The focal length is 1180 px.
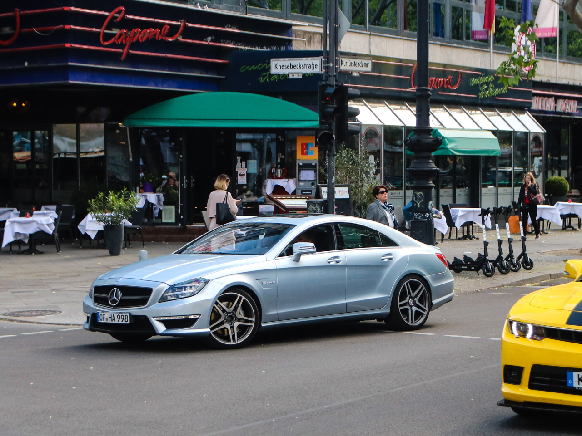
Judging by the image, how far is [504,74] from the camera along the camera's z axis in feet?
87.7

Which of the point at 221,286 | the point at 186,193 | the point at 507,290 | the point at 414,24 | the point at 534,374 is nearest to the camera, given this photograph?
the point at 534,374

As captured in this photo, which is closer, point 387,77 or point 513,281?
point 513,281

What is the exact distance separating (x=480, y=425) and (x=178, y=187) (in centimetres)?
2227

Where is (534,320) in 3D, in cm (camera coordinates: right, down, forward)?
(166, 70, 796)

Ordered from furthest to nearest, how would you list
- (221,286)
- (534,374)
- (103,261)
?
(103,261), (221,286), (534,374)

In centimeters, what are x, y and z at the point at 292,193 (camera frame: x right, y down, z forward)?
(5, -62, 3018)

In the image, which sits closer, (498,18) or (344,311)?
(344,311)

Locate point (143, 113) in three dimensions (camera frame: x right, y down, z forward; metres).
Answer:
(-3.50, -2.49, 28.47)

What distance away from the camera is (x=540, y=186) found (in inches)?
1669

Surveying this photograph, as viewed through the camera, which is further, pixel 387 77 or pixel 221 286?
pixel 387 77

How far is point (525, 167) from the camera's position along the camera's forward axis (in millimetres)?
40368

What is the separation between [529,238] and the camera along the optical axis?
101 feet

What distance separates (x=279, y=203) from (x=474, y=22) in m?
14.1

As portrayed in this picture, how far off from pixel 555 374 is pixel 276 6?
24607mm

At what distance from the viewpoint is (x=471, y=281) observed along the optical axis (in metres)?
20.4

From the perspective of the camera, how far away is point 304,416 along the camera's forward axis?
8624 millimetres

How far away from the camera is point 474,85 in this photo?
3691 centimetres

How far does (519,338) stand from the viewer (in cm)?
796

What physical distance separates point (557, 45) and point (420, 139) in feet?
81.1

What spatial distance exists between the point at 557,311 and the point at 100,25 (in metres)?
19.8

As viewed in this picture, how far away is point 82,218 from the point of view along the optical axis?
28007mm

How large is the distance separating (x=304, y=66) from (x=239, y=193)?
11203mm
